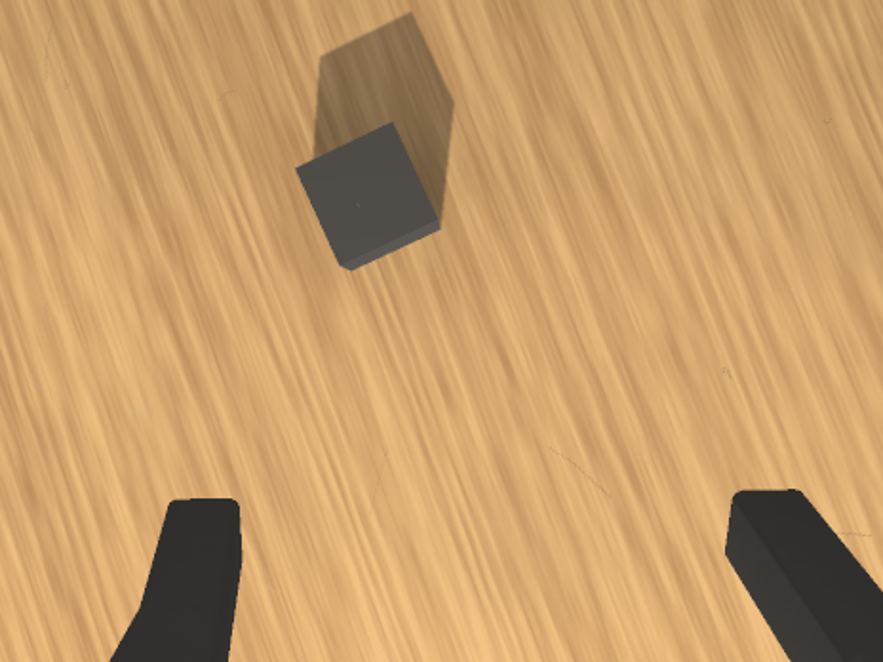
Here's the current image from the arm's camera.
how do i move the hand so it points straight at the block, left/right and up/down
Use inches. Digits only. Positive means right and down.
(-0.4, -0.1)

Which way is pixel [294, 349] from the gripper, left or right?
left

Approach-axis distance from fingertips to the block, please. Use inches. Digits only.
6.3

